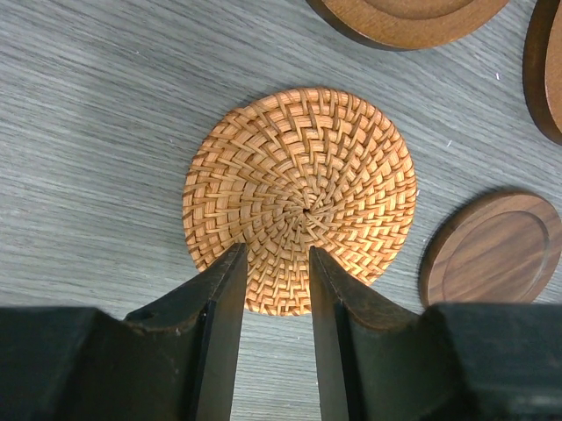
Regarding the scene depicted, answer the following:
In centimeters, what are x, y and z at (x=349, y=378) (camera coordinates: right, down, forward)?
(1.3, 3.2, 6.6)

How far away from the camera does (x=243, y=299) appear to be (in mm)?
138

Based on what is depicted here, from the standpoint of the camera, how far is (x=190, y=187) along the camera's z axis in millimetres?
136

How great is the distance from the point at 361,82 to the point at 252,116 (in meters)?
0.05

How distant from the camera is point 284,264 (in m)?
0.16

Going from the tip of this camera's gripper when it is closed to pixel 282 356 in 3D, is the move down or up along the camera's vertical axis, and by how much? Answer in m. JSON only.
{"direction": "down", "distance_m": 0.062}

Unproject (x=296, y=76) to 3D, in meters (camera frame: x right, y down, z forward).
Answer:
(0.006, -0.053, 0.135)

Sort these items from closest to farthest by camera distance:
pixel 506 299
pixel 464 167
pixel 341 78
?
1. pixel 341 78
2. pixel 464 167
3. pixel 506 299

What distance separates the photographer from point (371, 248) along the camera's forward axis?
162 millimetres

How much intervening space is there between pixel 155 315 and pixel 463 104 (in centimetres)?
15.6

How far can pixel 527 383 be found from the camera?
3.0 cm

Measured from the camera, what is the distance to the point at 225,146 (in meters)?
0.13

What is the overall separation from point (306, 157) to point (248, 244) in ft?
0.15

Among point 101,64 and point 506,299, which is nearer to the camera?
point 101,64

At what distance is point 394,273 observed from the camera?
183 mm

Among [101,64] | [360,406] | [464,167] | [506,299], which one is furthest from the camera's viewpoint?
[506,299]

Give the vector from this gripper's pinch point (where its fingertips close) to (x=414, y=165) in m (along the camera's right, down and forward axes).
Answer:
(0.065, -0.039, 0.013)

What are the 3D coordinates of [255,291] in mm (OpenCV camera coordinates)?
(-12, 37, 159)

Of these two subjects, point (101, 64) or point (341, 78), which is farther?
point (341, 78)

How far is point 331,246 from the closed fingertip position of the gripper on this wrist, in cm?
2.7

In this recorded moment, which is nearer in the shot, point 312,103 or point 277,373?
point 312,103

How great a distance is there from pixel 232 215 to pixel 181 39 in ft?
0.22

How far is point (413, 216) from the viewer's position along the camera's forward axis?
0.16 metres

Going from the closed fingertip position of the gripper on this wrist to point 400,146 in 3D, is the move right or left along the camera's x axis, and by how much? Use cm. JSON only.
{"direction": "right", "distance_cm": 5.4}

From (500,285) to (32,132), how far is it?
0.787 feet

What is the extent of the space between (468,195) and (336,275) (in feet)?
0.36

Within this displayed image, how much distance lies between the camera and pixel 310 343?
0.613 feet
